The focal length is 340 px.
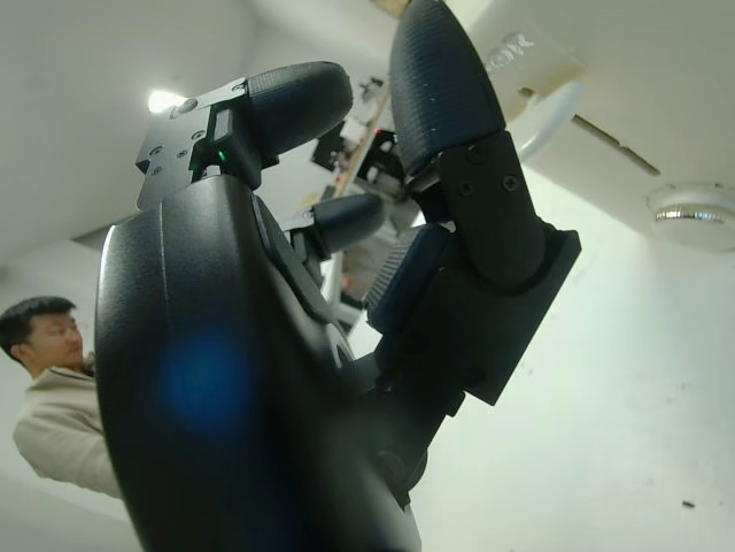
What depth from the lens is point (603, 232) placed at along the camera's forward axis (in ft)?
0.805

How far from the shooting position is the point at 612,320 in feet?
0.708

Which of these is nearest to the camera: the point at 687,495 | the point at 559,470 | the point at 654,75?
the point at 654,75

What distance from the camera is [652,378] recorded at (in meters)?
0.182

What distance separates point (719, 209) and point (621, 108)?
6.4cm

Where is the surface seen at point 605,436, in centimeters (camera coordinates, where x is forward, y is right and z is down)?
(19.3, 14.1, 9.7)

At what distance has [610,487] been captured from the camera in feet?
0.590

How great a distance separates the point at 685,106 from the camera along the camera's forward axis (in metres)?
0.108

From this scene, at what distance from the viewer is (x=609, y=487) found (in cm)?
18.0

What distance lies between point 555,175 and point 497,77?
0.241ft

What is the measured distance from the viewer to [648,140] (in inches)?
5.03

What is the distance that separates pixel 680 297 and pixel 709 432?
7.1cm

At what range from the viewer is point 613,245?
235 millimetres

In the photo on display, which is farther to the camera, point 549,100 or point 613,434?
point 613,434

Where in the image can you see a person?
(46, 380)

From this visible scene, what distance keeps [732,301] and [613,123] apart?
0.118 metres

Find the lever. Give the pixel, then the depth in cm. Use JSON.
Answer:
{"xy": [541, 115], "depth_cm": 12.1}

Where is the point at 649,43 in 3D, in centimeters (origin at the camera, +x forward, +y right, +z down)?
(9.5, 8.4, -6.4)
